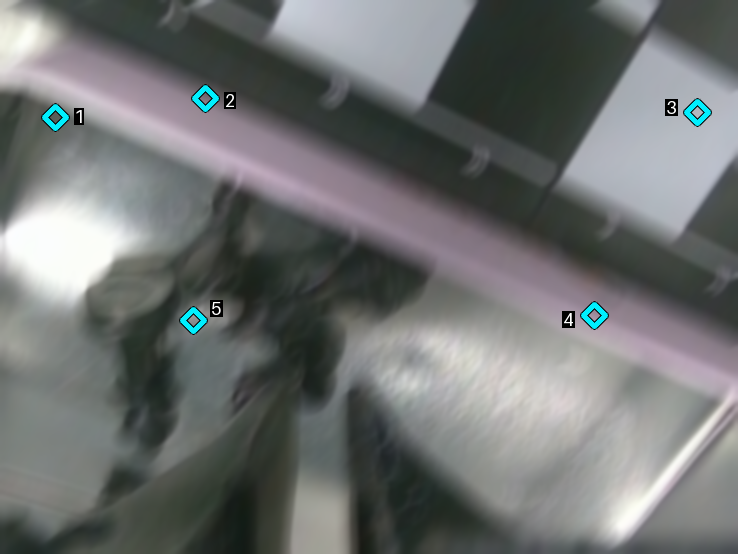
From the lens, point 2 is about 0.13 m away.
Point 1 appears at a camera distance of 0.15 m.
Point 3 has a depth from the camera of 0.15 m.
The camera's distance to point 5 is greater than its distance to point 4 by 0.04 m.
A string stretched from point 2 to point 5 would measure 0.06 m.
